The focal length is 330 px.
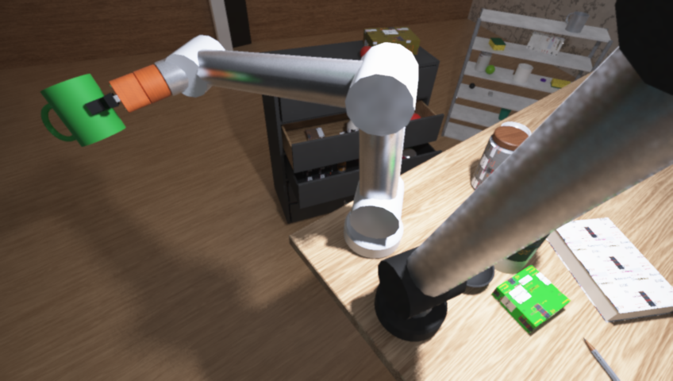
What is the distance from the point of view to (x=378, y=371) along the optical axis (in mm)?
1340

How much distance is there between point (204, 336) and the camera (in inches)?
55.50

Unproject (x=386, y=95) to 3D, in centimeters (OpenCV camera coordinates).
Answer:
(5.9, -11.2, 39.5)

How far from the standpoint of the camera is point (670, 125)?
0.159 meters

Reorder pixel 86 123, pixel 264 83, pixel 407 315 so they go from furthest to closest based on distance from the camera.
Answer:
pixel 86 123 → pixel 264 83 → pixel 407 315

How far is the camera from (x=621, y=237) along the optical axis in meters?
0.628

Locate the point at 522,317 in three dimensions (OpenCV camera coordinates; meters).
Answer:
(0.294, 0.200, 0.527)

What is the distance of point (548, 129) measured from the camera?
8.43 inches

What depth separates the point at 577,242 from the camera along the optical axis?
0.617 meters

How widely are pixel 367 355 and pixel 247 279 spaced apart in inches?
25.72

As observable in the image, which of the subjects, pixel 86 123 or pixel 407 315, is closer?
pixel 407 315

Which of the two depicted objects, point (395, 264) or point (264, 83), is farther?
point (264, 83)

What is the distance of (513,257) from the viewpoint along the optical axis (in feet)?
1.876

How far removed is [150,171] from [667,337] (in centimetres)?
235.1

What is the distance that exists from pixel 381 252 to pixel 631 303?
1.321 ft

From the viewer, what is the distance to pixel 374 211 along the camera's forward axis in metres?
0.539

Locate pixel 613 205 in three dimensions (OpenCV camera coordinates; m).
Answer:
(0.614, 0.033, 0.738)

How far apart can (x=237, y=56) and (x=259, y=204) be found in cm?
145.7

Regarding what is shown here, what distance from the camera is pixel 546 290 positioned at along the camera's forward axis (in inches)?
21.74

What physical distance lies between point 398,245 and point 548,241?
0.306 meters

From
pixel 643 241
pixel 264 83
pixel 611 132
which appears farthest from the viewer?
pixel 643 241

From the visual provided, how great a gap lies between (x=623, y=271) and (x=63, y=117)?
982mm
